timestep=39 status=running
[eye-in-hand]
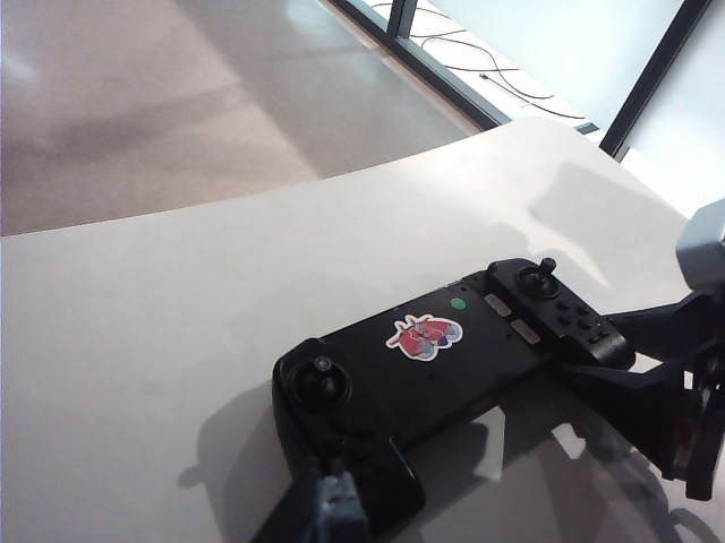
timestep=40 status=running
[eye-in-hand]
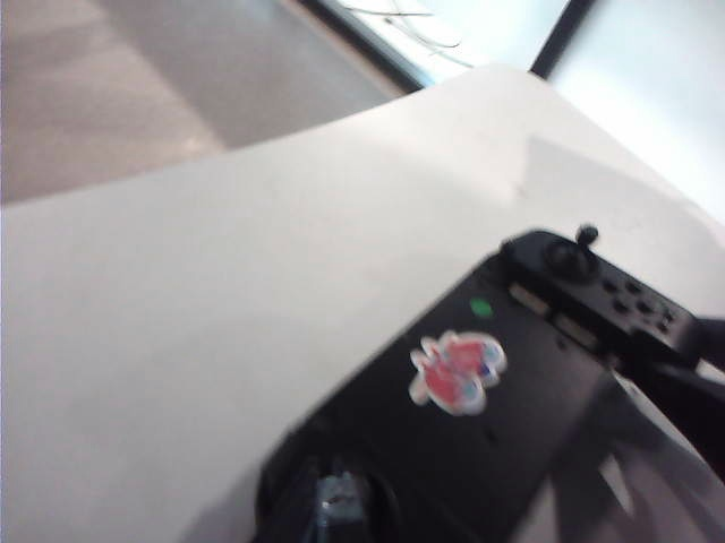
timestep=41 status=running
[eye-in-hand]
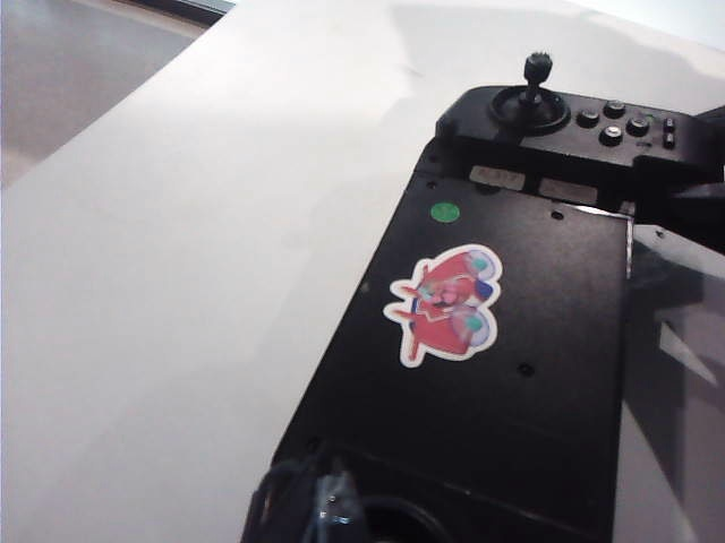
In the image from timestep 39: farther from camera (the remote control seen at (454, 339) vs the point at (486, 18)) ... the point at (486, 18)
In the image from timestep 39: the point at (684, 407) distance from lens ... 0.26 meters
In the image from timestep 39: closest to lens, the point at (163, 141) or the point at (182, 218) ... the point at (182, 218)
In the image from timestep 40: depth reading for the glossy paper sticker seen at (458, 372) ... 0.22 meters
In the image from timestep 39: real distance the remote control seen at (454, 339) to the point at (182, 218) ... 0.22 meters
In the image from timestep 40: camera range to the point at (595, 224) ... 0.37 meters
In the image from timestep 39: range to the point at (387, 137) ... 1.75 meters
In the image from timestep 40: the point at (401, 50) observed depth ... 1.85 meters
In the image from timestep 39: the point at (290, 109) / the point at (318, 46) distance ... 0.50 meters
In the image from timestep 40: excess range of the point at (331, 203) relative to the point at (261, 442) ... 0.10 meters
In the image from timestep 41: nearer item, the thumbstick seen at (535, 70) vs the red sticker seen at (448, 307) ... the red sticker
